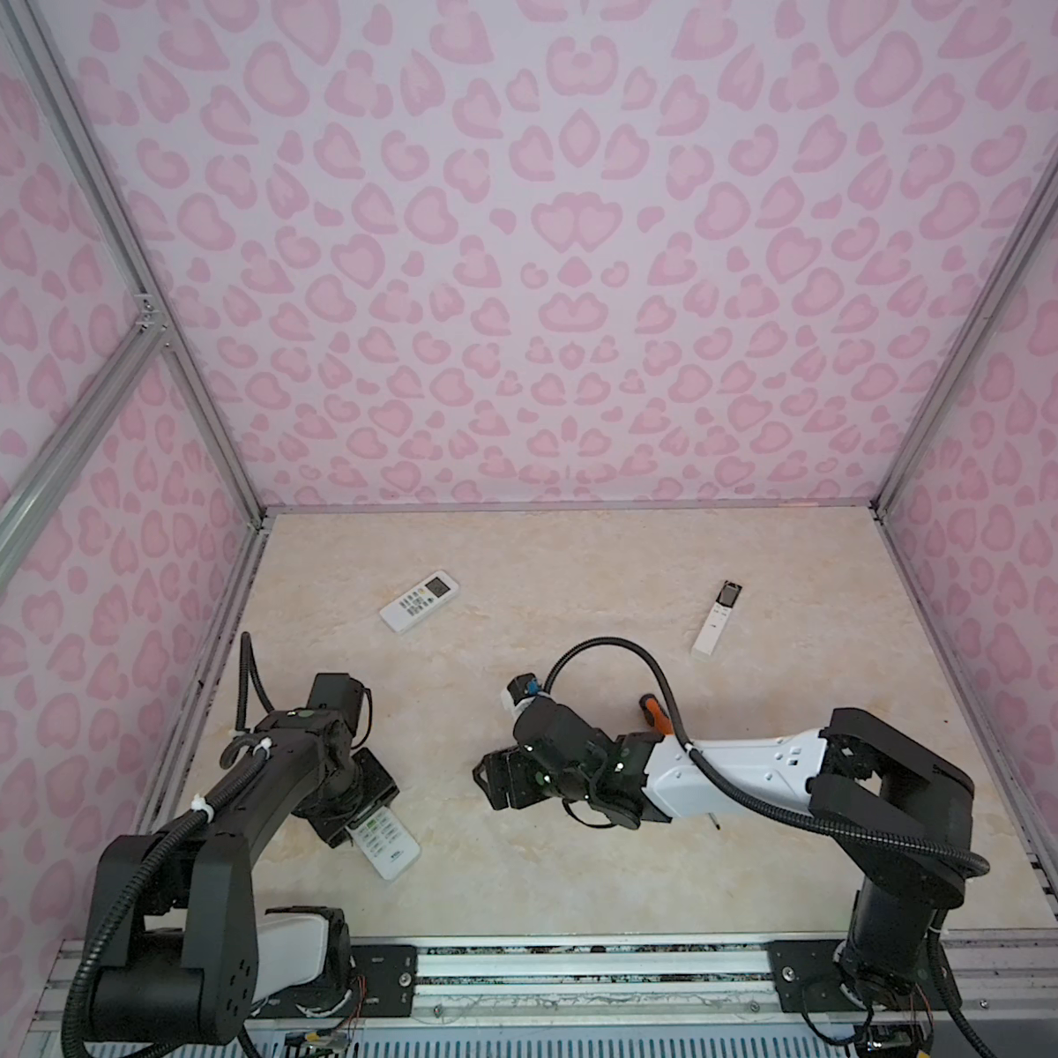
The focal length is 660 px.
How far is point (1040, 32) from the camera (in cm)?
73.7
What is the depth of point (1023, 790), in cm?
94.1
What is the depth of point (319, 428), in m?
1.121
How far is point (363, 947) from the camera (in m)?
0.762
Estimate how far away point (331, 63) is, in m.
0.752
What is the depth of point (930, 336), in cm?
101.6
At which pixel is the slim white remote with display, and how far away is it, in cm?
(720, 610), 106.0 cm
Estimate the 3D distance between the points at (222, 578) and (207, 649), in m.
0.142
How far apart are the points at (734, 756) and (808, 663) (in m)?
0.533
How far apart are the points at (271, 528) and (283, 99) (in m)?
0.677
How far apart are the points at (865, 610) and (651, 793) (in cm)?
65.9
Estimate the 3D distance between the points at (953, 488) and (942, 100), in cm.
56.2
